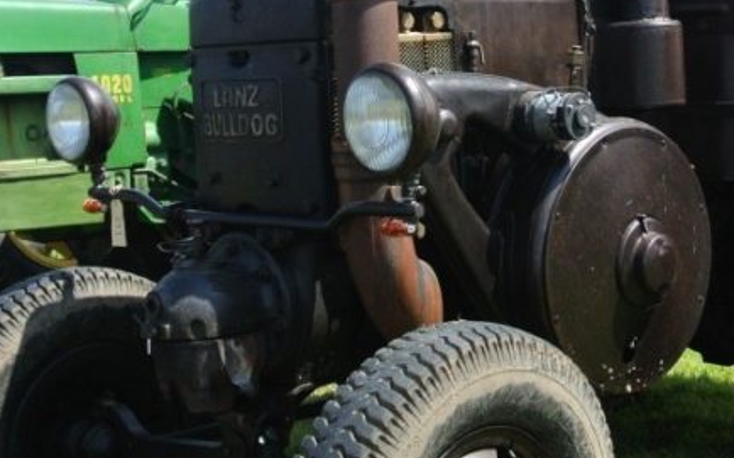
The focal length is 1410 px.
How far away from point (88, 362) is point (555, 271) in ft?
4.04

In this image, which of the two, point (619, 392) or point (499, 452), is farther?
point (619, 392)

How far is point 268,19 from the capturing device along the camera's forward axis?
343cm

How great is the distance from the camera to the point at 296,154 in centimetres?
340

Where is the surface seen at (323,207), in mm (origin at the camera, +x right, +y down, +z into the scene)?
(-101, -54, 3388)

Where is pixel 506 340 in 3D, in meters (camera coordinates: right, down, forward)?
(0.28, 0.22, 2.83)

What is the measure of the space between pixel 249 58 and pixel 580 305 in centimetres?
102

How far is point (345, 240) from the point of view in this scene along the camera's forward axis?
10.6ft

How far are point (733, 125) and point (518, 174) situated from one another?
0.85m

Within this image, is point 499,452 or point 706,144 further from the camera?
point 706,144

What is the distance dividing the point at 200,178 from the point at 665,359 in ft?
4.28

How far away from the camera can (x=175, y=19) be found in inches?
279

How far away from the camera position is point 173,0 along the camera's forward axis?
7.17 metres

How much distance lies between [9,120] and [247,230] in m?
3.30

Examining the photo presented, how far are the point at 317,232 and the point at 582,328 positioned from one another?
2.25ft

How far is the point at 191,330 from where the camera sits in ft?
10.5

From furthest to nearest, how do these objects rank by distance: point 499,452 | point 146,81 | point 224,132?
point 146,81 → point 224,132 → point 499,452

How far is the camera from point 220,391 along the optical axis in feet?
10.6

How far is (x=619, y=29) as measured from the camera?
3.73m

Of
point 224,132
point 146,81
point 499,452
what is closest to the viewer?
point 499,452

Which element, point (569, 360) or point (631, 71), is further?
point (631, 71)

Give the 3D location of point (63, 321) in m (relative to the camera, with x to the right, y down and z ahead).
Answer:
(-0.75, 0.23, 3.60)

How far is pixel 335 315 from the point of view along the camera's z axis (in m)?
3.41
